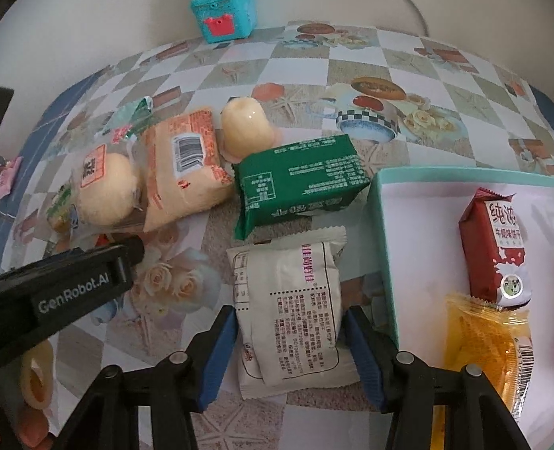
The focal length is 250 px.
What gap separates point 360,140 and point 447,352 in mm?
152

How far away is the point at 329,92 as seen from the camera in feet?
0.637

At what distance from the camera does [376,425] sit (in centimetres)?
9.1

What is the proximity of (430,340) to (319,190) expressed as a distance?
0.104m

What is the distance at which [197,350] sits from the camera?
3.13 inches

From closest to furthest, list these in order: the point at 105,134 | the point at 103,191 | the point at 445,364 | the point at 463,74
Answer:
the point at 445,364 → the point at 103,191 → the point at 105,134 → the point at 463,74

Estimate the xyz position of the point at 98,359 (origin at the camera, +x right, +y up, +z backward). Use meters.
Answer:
(-0.133, -0.094, -0.123)

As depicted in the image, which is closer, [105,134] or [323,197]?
[323,197]

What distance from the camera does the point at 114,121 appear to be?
0.619 ft

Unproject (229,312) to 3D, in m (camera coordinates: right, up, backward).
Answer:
(-0.022, -0.040, -0.108)

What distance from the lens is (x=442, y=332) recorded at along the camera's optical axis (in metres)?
0.104

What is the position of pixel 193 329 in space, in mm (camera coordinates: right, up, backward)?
(-49, -59, -127)

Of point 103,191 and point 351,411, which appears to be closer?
point 351,411

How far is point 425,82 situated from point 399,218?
0.184m

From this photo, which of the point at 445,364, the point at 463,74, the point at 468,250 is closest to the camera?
the point at 445,364

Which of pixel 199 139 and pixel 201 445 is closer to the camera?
pixel 201 445

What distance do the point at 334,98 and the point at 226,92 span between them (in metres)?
0.103

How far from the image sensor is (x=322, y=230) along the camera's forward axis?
0.401ft

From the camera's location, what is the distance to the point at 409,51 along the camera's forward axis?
22.8cm

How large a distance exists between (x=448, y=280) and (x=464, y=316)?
0.036 m

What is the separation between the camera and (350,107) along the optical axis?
0.602 feet

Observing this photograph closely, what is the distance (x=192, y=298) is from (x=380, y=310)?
0.355 ft

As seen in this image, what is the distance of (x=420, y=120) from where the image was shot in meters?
0.171
